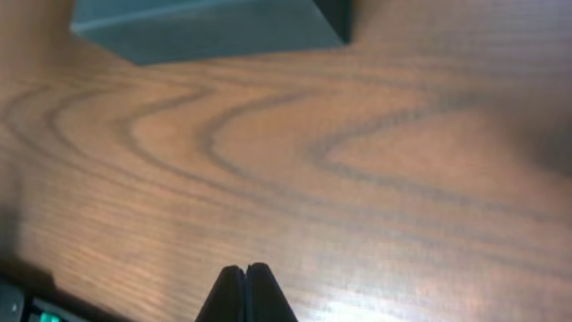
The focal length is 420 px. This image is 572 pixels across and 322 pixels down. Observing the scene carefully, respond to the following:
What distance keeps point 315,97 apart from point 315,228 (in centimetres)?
9.3

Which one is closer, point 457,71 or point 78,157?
point 457,71

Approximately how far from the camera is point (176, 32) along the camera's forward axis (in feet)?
0.98

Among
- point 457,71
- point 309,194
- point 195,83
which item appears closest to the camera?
point 457,71

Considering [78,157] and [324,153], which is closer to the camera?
[324,153]

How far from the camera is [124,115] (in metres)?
0.38

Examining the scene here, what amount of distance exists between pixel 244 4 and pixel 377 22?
0.10 m

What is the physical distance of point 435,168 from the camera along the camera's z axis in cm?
26.9

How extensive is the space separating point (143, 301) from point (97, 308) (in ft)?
0.18

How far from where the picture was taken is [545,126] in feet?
0.82

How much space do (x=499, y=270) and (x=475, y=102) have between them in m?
0.10

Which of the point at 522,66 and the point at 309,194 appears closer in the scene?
the point at 522,66

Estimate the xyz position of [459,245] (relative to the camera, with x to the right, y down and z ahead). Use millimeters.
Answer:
(99, 48, 257)

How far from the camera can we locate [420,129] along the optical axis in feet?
0.91

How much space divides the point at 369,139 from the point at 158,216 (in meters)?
0.18

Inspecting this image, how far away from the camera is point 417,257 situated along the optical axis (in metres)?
0.27

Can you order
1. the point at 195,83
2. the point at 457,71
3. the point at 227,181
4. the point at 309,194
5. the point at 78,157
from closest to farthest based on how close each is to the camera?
1. the point at 457,71
2. the point at 309,194
3. the point at 227,181
4. the point at 195,83
5. the point at 78,157

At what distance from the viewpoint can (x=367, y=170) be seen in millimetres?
285

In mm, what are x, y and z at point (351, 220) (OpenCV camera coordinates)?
(42, 39, 284)

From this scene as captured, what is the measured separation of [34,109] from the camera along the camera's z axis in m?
0.44

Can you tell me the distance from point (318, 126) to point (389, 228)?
84 millimetres

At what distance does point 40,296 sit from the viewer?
1.214 ft

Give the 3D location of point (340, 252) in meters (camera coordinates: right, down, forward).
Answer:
(0.035, 0.060, 0.283)
